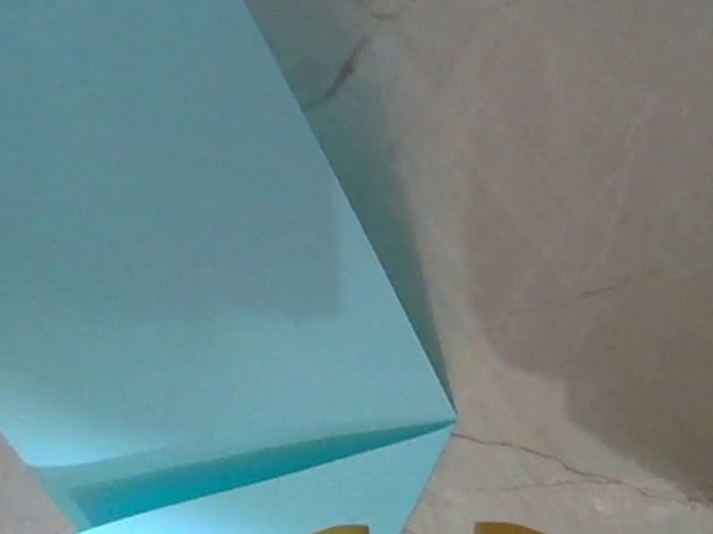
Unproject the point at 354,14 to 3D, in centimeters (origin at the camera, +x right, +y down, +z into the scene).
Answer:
(0.0, -3.8, 11.4)

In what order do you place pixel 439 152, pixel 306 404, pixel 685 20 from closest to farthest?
1. pixel 685 20
2. pixel 439 152
3. pixel 306 404

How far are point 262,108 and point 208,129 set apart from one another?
0.035ft

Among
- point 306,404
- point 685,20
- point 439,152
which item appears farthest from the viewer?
point 306,404

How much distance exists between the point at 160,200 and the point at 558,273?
0.073m

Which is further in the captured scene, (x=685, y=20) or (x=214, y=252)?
(x=214, y=252)

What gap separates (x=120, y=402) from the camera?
15.1 centimetres

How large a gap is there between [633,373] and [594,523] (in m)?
0.025

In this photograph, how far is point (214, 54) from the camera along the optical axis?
130 mm

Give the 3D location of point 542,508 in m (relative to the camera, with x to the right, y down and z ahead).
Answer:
(0.029, 0.037, 0.113)

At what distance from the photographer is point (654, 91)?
0.284 ft

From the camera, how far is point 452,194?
0.110 metres

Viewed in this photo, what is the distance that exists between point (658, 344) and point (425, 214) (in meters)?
0.039

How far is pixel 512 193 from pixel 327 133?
3.5cm

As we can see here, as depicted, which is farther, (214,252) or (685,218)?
(214,252)

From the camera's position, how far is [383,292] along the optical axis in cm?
12.4

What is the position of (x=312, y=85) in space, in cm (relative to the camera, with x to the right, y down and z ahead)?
(-0.7, -2.9, 12.3)

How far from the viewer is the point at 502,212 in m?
0.105

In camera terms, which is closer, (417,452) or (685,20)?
(685,20)

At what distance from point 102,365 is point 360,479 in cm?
5.5

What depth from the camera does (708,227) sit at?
8.6 cm

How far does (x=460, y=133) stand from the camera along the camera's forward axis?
106mm

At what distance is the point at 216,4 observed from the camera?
0.128 metres
